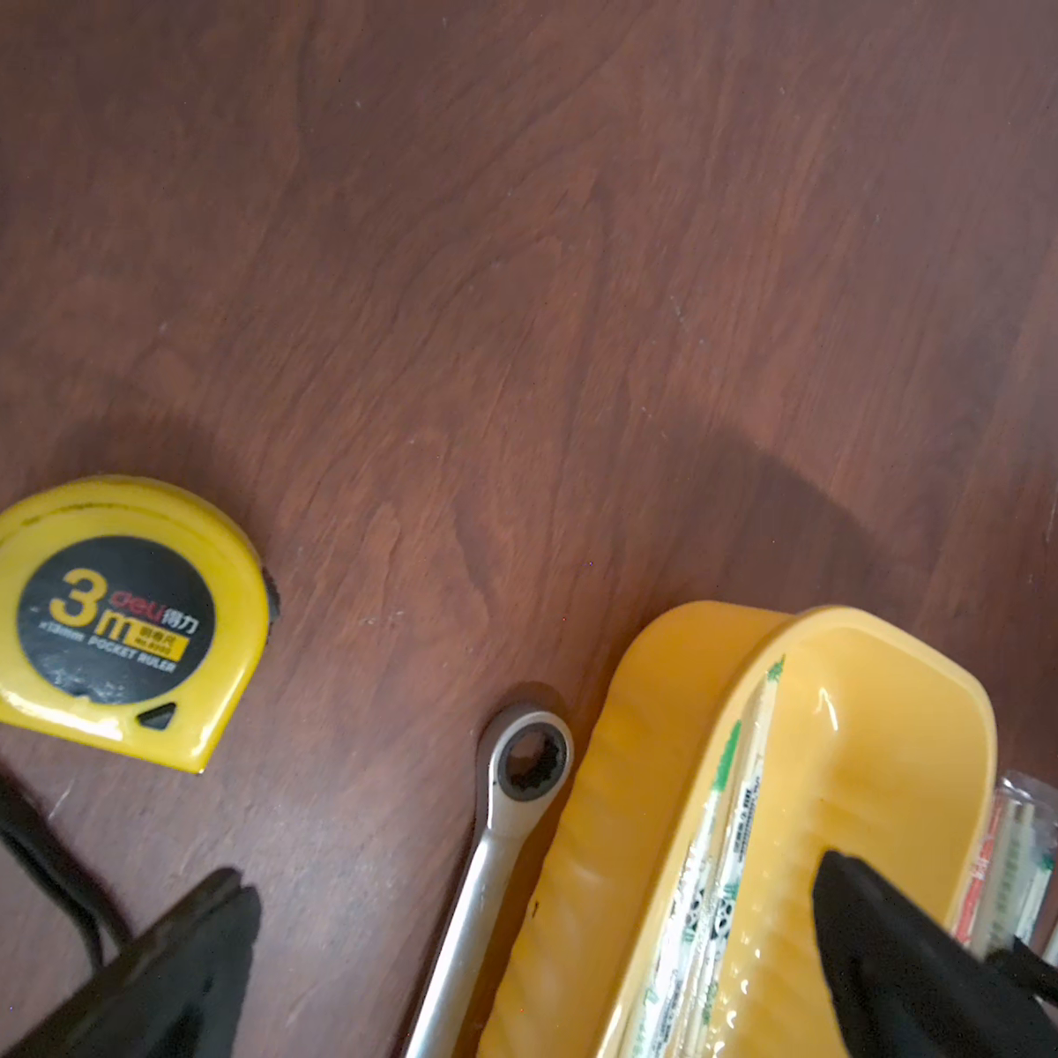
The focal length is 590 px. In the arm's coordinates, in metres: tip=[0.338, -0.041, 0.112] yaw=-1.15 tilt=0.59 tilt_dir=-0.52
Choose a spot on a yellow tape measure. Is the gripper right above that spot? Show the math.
Yellow tape measure: at (106, 614)
Going straight down, the gripper lands at: (391, 673)
Offset right in the image ≈ -0.065 m
Offset up in the image ≈ 0.031 m
Image right, in the arm's axes = (cos(yaw), sin(yaw)) = (cos(-1.15), sin(-1.15)) = (0.408, -0.913)
Image up, in the arm's axes = (-sin(yaw), cos(yaw)) = (0.913, 0.408)
Move = offset right × image right + offset up × image up = -0.065 × (0.408, -0.913) + 0.031 × (0.913, 0.408) = (0.002, 0.072) m
Target = tip + move = (0.338, -0.041) + (0.002, 0.072) = (0.340, 0.031) m
Length of the move = √(0.002² + 0.072²) = 0.072 m
Lined up (within 0.02 m)? 0.072 ≥ 0.02, so no
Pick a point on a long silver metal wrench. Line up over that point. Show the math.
Long silver metal wrench: at (529, 740)
Going straight down, the gripper lands at: (391, 673)
Offset right in the image ≈ 0.046 m
Offset up in the image ≈ -0.029 m
Image right, in the arm's axes = (cos(yaw), sin(yaw)) = (cos(-1.15), sin(-1.15)) = (0.408, -0.913)
Image up, in the arm's axes = (-sin(yaw), cos(yaw)) = (0.913, 0.408)
Move = offset right × image right + offset up × image up = 0.046 × (0.408, -0.913) + (-0.029) × (0.913, 0.408) = (-0.008, -0.054) m
Target = tip + move = (0.338, -0.041) + (-0.008, -0.054) = (0.330, -0.095) m
Length of the move = √((-0.008)² + (-0.054)²) = 0.055 m
Already lined up (within 0.02 m)? 0.055 ≥ 0.02, so no
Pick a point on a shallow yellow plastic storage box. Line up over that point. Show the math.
Shallow yellow plastic storage box: at (882, 743)
Going straight down, the gripper lands at: (391, 673)
Offset right in the image ≈ 0.190 m
Offset up in the image ≈ -0.049 m
Image right, in the arm's axes = (cos(yaw), sin(yaw)) = (cos(-1.15), sin(-1.15)) = (0.408, -0.913)
Image up, in the arm's axes = (-sin(yaw), cos(yaw)) = (0.913, 0.408)
Move = offset right × image right + offset up × image up = 0.190 × (0.408, -0.913) + (-0.049) × (0.913, 0.408) = (0.033, -0.193) m
Target = tip + move = (0.338, -0.041) + (0.033, -0.193) = (0.371, -0.234) m
Length of the move = √(0.033² + (-0.193)²) = 0.196 m
Already lined up (within 0.02 m)? 0.196 ≥ 0.02, so no
